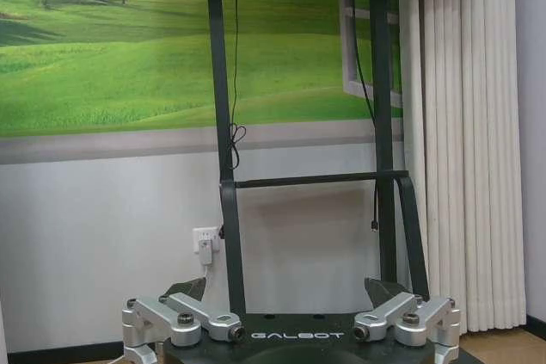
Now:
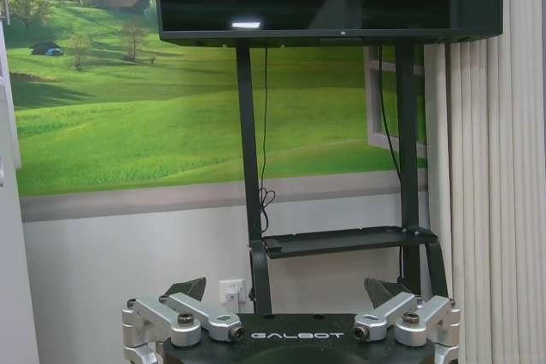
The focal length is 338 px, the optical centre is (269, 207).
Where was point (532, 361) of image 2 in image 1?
[506, 308]
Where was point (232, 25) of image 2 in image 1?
out of view
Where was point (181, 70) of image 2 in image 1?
[153, 12]
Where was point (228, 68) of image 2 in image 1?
[201, 11]
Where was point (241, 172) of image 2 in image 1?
[213, 116]
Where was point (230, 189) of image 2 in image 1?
[203, 135]
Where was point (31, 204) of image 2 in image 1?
out of view
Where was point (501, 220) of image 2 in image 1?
[475, 165]
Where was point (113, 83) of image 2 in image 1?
[83, 23]
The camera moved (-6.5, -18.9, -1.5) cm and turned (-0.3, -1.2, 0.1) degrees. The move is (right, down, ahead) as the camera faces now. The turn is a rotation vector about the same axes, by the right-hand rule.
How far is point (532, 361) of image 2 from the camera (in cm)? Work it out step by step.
Same point in image 1: (506, 308)
Lens distortion: small
Corrected for the turn = (506, 308) rotated by (0.3, 1.2, -0.1) degrees = (517, 307)
Shift in y = 307 − 361 = -54 px
Pixels from centre = 307 − 207 = 100 px
Depth = (focal length × move down − pixels from centre × move ahead) ÷ shift = (338 × (-18.9) − 100 × (-1.5)) ÷ (-54) = (-6388.2 − (-150)) ÷ (-54) = -6238.2 ÷ (-54) = 115.5 cm
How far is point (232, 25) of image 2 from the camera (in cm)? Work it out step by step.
Same point in image 1: out of view, so can't triangulate
Estimated depth ≈ 86.9 cm
